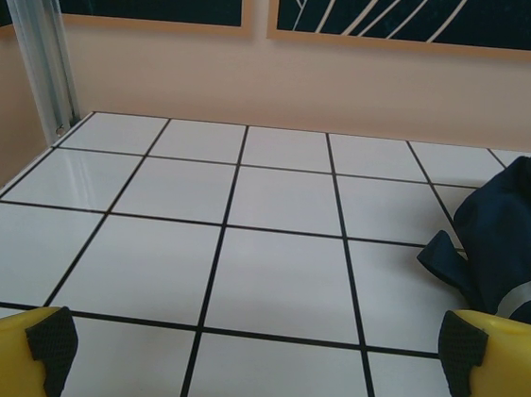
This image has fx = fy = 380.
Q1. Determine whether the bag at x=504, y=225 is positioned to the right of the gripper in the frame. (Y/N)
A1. Y

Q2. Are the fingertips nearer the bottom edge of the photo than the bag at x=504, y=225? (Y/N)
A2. Y

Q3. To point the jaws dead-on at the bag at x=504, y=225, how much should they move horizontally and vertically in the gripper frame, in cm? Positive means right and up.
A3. 15.1, -4.6

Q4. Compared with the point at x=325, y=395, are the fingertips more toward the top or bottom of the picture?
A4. top

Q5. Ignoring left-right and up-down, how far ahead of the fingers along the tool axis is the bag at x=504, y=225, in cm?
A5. 12.5

